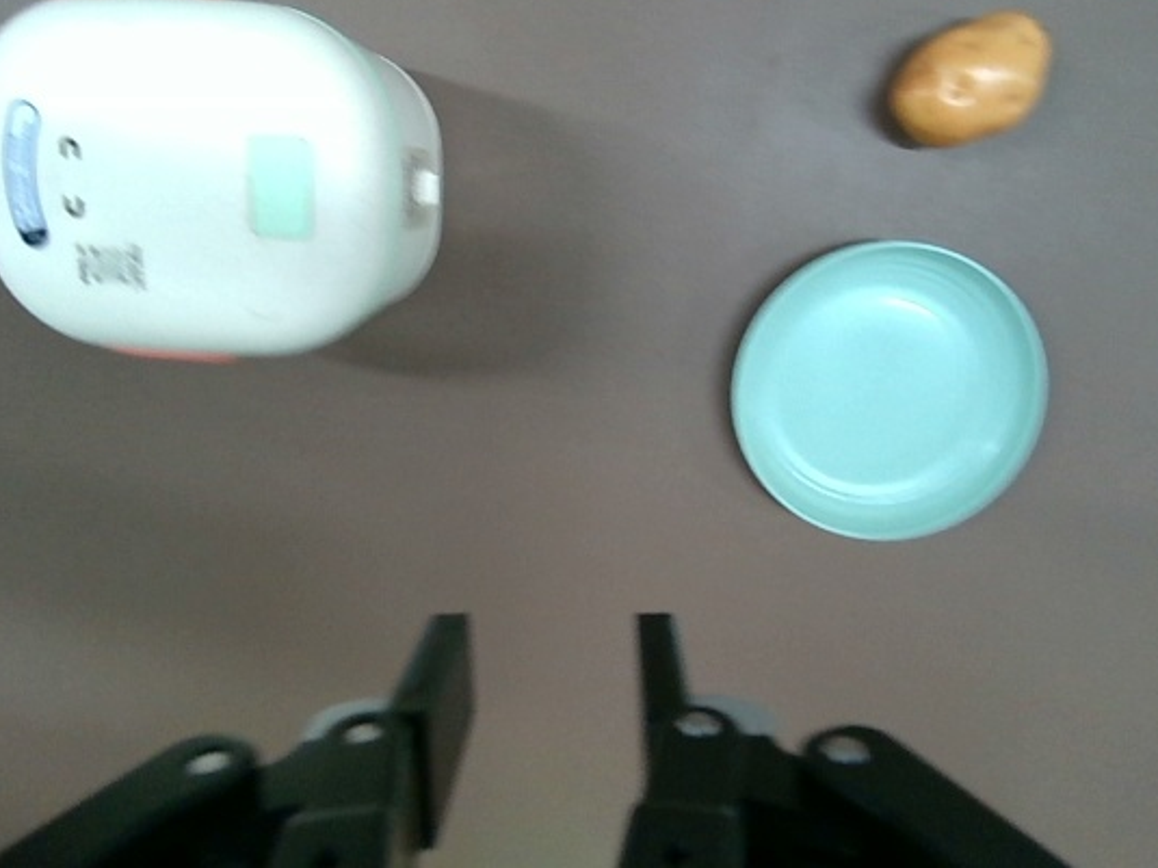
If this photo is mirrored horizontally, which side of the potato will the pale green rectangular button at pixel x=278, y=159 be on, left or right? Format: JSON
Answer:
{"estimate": "right"}
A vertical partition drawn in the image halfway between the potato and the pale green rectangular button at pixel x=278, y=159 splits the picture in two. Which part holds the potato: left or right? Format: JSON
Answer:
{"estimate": "right"}
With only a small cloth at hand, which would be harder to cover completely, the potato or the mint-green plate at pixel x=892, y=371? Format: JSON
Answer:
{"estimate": "the mint-green plate"}
